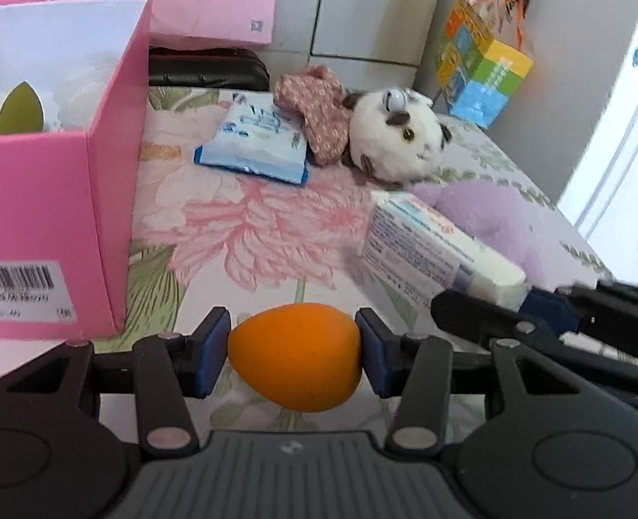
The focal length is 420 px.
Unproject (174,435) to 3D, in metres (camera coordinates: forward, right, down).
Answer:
(0.062, -0.023, 0.029)

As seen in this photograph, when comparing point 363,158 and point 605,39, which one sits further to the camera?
point 605,39

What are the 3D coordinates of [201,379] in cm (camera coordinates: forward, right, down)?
(10.3, -3.0, 3.1)

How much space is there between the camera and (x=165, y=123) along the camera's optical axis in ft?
1.09

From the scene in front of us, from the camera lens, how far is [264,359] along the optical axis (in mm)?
134

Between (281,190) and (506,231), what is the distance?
161 millimetres

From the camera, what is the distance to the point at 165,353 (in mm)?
95

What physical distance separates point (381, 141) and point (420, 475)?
27.0 cm

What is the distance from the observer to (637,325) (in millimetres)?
140

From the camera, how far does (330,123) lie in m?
0.32

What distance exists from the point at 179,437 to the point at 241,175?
0.26 metres

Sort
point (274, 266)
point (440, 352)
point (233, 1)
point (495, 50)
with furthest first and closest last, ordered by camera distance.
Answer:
point (233, 1) → point (495, 50) → point (274, 266) → point (440, 352)

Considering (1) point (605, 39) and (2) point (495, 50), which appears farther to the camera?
(2) point (495, 50)

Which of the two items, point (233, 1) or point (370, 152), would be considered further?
point (233, 1)

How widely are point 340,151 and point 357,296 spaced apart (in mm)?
140

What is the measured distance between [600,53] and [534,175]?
11.25 inches

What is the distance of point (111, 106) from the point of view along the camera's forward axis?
0.14 metres

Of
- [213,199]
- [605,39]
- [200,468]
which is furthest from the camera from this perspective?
[605,39]

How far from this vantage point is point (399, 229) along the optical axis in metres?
0.20

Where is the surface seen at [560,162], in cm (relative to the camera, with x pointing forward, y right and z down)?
(68.8, 46.4, -17.1)

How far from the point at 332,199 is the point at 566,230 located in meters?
0.24

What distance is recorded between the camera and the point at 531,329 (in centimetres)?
13.7

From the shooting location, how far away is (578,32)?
58.5 centimetres
